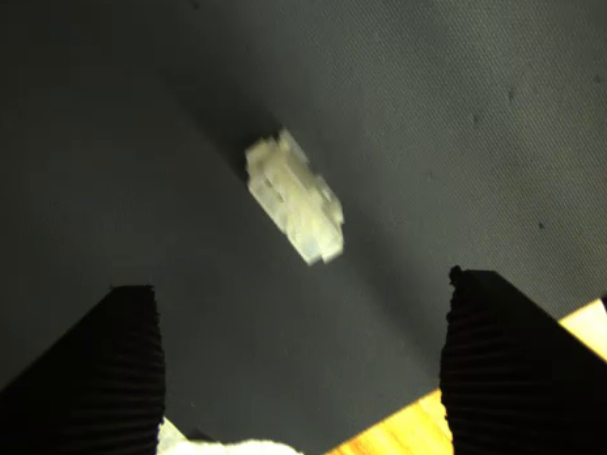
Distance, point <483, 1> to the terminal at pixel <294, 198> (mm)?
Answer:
62 millimeters
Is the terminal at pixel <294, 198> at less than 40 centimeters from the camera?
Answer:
Yes
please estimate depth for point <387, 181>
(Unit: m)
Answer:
0.197 meters
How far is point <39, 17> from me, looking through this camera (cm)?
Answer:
17.4 centimeters
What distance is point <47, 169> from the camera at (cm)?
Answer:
18.8 centimeters
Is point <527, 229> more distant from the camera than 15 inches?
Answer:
No
